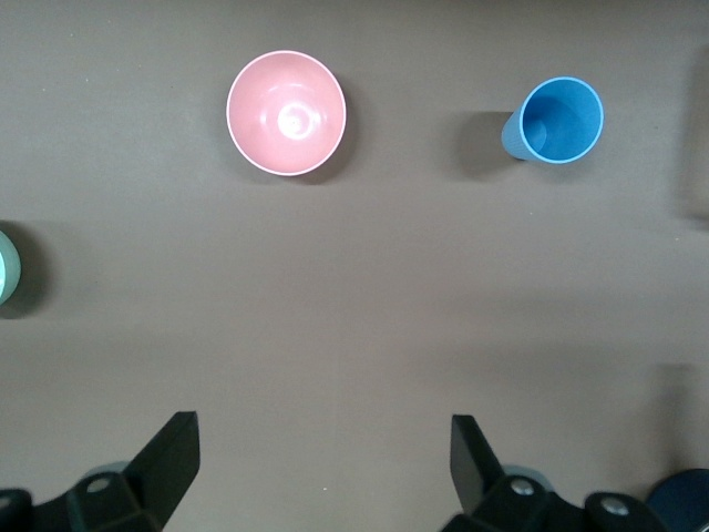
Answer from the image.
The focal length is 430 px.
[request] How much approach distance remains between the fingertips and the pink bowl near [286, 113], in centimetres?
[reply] 38.4 centimeters.
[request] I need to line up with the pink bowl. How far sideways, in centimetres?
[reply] Left 7.2 centimeters.
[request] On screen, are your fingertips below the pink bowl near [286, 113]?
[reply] Yes.
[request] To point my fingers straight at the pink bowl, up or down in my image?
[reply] Up.
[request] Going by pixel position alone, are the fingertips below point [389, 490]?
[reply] No.
